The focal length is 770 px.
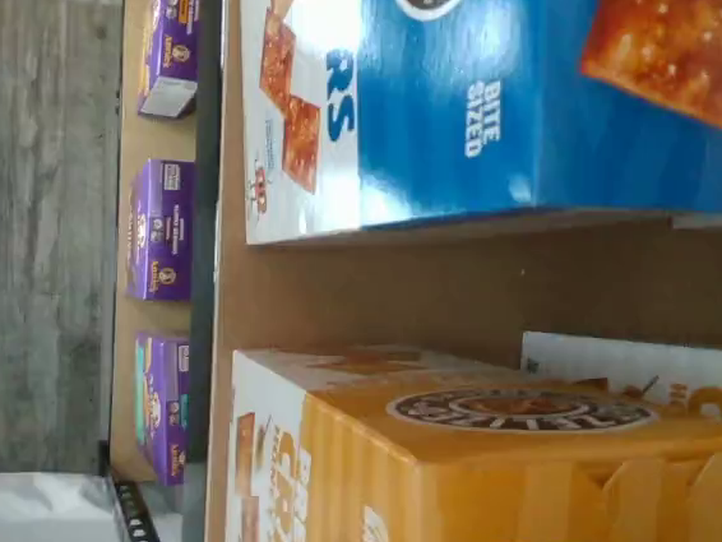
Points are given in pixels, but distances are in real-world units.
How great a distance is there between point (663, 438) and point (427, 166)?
2.72 inches

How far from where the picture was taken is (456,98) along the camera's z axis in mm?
151

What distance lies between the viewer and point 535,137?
12.6 centimetres

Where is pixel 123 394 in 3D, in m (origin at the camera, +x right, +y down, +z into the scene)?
(-0.289, 0.150, 0.937)

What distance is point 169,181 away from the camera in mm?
754

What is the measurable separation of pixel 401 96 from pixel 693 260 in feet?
0.941

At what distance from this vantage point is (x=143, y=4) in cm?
94.5

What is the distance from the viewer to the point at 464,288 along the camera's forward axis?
1.175 ft

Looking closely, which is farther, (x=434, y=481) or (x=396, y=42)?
(x=396, y=42)

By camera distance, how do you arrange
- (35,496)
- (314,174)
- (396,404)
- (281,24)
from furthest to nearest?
(35,496) > (281,24) > (314,174) > (396,404)

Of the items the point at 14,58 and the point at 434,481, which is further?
the point at 14,58

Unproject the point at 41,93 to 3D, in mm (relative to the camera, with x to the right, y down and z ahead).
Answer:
(-399, -221, 967)

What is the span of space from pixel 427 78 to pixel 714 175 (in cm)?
6.1

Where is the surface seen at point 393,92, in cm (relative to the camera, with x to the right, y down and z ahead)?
(0.7, -4.1, 17.7)

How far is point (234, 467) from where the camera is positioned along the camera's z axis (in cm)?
29.8

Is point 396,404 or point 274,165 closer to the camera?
point 396,404

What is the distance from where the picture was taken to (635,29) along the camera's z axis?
126mm

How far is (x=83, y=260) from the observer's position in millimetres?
980

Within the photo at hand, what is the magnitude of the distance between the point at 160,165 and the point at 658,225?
1.650 ft

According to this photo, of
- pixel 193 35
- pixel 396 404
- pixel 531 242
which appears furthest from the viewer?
pixel 193 35

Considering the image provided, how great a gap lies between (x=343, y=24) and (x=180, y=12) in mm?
612

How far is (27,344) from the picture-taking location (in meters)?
0.956

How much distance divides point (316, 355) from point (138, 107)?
72.1cm
